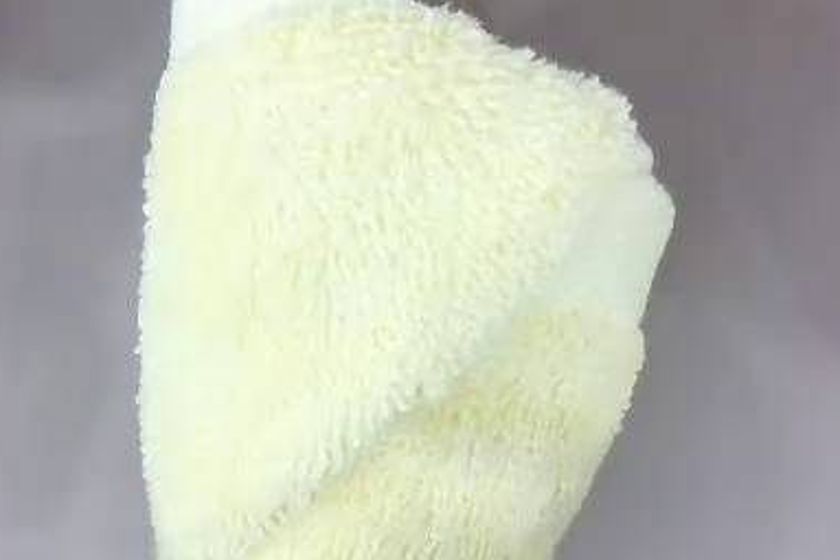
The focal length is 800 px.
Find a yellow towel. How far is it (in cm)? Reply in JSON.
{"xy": [406, 216], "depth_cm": 9.3}
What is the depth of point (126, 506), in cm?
21.2
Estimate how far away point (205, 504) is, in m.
0.10
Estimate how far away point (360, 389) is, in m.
0.09
